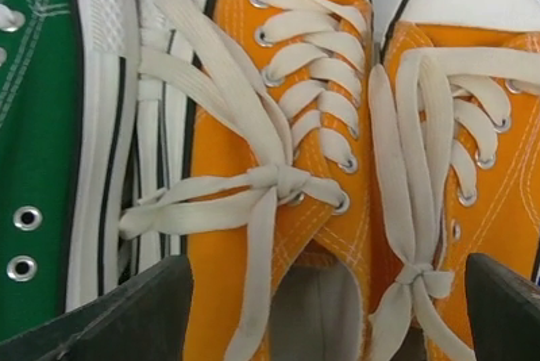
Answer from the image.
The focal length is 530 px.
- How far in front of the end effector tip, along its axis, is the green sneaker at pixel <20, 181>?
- 4.0 cm
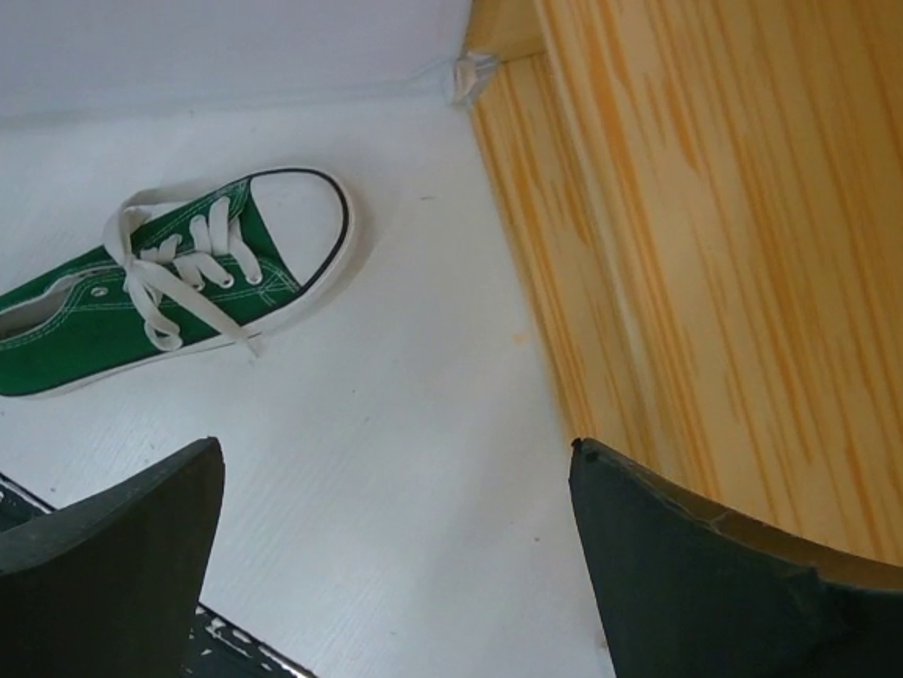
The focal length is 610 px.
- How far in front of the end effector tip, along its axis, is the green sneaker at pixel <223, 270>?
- 19.0 cm
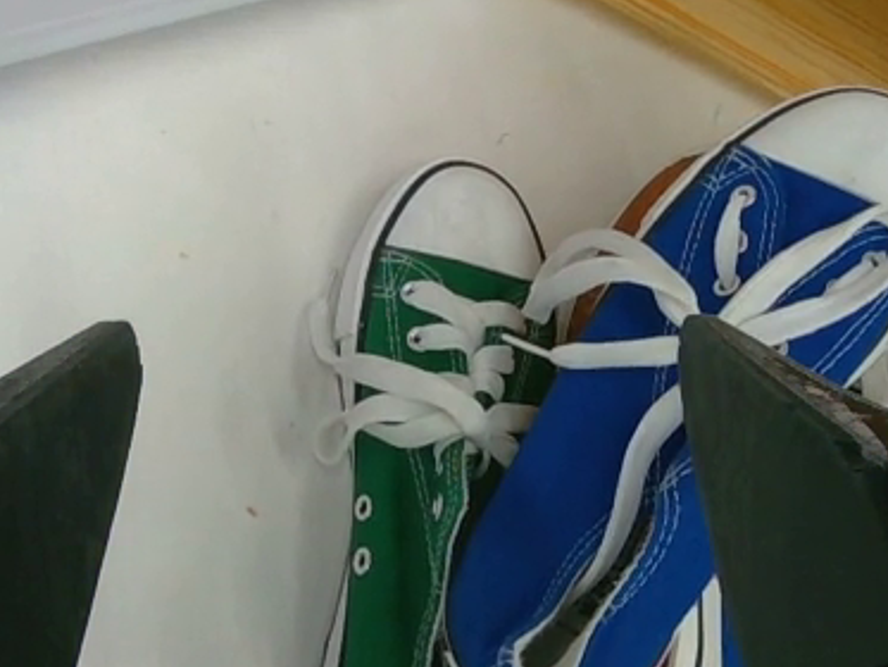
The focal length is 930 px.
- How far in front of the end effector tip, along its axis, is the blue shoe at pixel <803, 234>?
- 10.7 cm
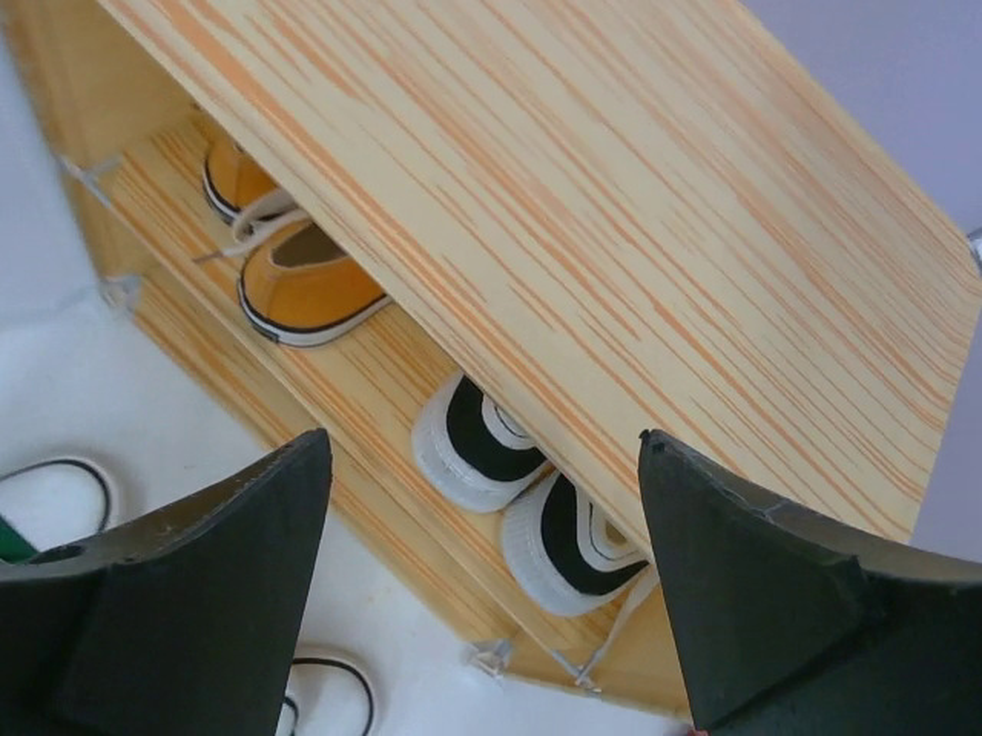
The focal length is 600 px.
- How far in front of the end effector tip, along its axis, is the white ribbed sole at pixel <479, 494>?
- 6.9 cm
